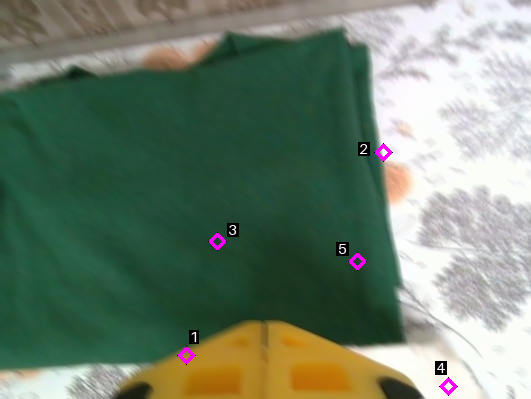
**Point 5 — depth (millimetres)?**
It's roughly 225 mm from the lens.

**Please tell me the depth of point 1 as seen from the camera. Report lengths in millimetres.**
73 mm from the camera.

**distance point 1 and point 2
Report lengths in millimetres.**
It comes to 223 mm.

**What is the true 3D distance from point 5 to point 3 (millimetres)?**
I'd say 90 mm.

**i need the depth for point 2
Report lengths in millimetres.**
Estimated at 261 mm.

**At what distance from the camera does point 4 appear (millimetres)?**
Estimated at 217 mm.

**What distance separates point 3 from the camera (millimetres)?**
It's about 239 mm away.

